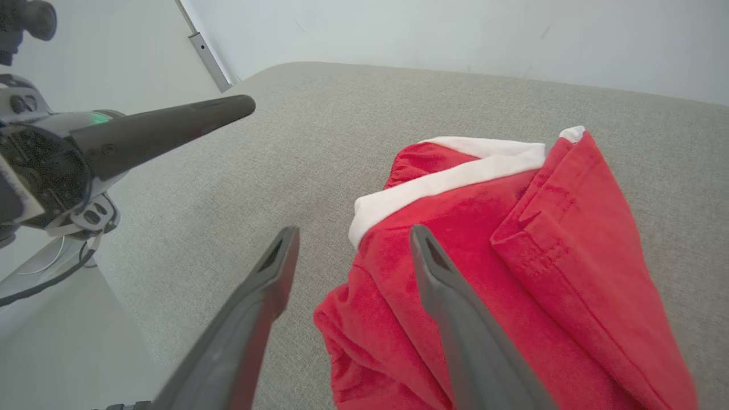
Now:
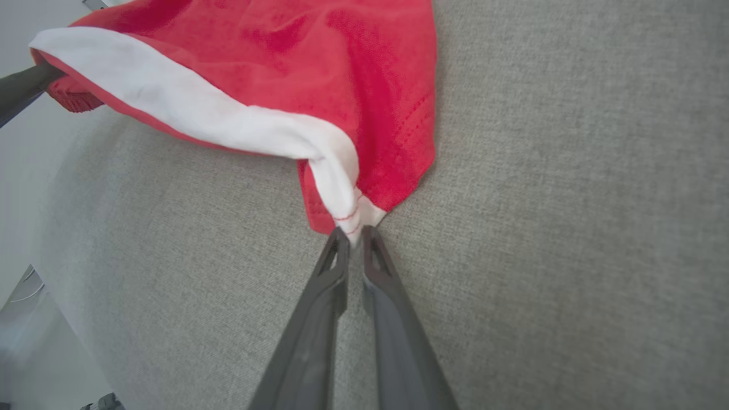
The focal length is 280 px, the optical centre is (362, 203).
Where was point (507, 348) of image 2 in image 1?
out of view
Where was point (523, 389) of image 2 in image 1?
out of view
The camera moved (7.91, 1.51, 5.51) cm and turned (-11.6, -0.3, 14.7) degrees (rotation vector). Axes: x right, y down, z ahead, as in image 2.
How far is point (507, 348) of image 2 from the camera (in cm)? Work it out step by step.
Same point in image 1: out of view, so can't triangulate
Depth by eye ≈ 7.5 cm
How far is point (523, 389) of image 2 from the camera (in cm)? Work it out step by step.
Same point in image 1: out of view, so can't triangulate
Depth by eye ≈ 7.1 cm
